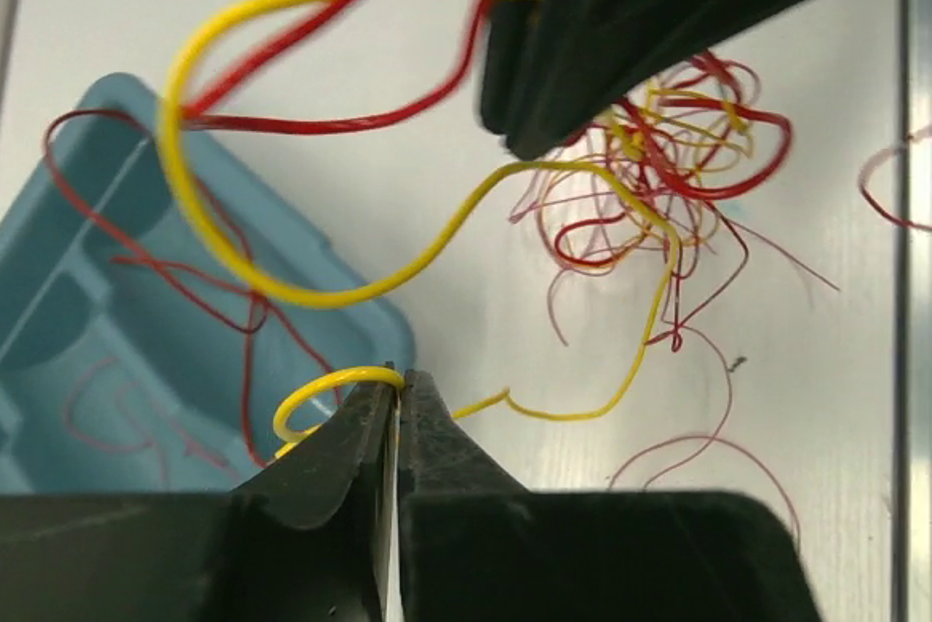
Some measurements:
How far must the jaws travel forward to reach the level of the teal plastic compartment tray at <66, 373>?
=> 18.8 cm more.
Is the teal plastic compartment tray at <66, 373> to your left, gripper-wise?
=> yep
